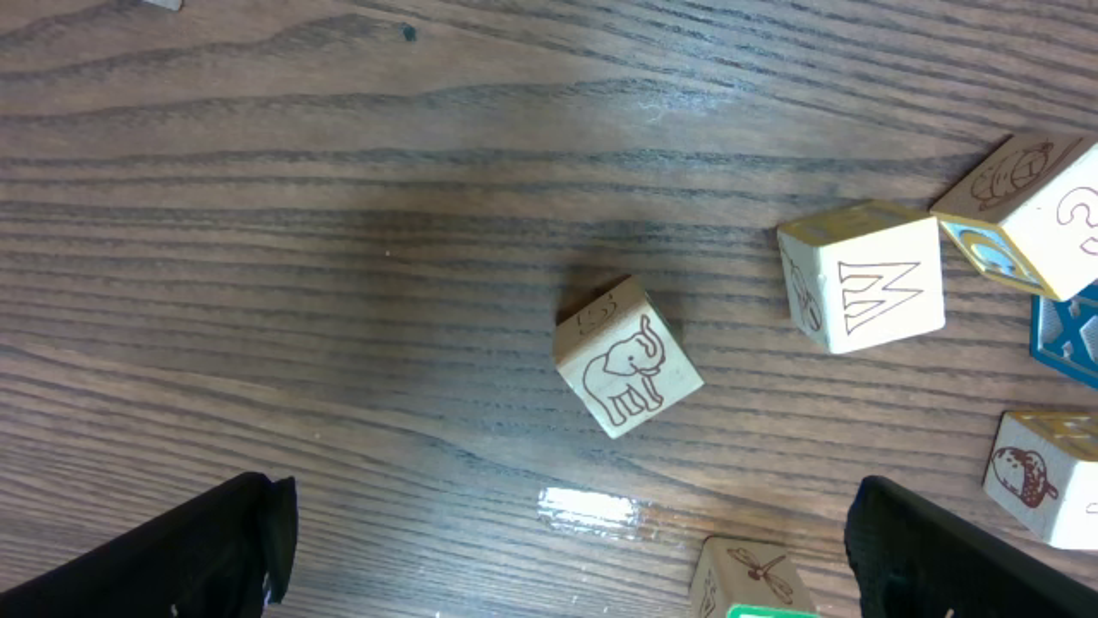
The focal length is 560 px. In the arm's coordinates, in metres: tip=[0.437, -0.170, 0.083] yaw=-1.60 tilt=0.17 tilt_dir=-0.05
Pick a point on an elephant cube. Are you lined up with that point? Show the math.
Elephant cube: pixel (627, 357)
Where the gripper would land: (547, 357)
Error right in the picture: about 0.021 m
Error up in the picture: about 0.006 m
Picture right, in the arm's axes = (cos(yaw), sin(yaw)) = (cos(-1.60), sin(-1.60)) = (-0.029, -1.000)
Picture up, in the arm's axes = (-sin(yaw), cos(yaw)) = (1.000, -0.029)
Move = error right * picture right + error up * picture up = 0.021 * (-0.029, -1.000) + 0.006 * (1.000, -0.029) = (0.005, -0.021) m
Goal = tip + move = (0.437, -0.170) + (0.005, -0.021) = (0.442, -0.191) m
Length of the move = sqrt(0.005^2 + (-0.021)^2) = 0.022 m
Lined up (within 0.02 m)? 0.022 >= 0.02, so no
